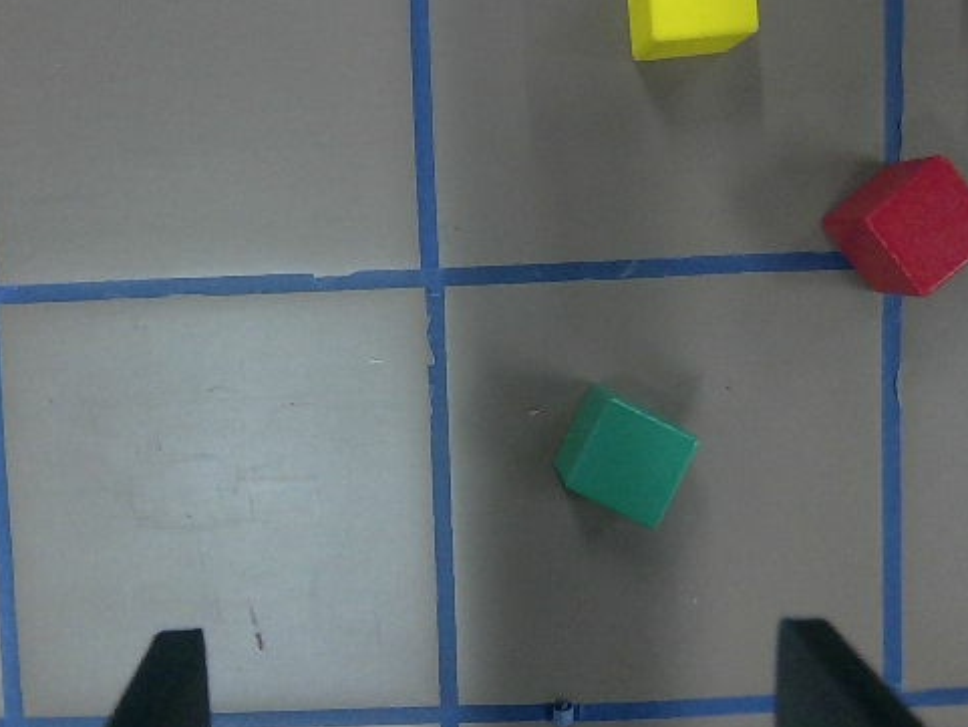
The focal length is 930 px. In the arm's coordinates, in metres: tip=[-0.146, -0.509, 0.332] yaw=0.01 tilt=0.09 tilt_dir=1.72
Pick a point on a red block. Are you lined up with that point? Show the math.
Red block: at (914, 224)
Going straight down, the gripper lands at: (449, 403)
Error right in the picture ≈ 0.219 m
Error up in the picture ≈ 0.087 m
Picture right, in the arm's axes = (cos(yaw), sin(yaw)) = (cos(0.01), sin(0.01)) = (1.000, 0.010)
Picture up, in the arm's axes = (-sin(yaw), cos(yaw)) = (-0.010, 1.000)
Move = error right × picture right + error up × picture up = 0.219 × (1.000, 0.010) + 0.087 × (-0.010, 1.000) = (0.218, 0.089) m
New position = tip + move = (-0.146, -0.509) + (0.218, 0.089) = (0.072, -0.420) m
Length of the move = √(0.218² + 0.089²) = 0.235 m
Lined up (within 0.02 m)? 0.235 ≥ 0.02, so no
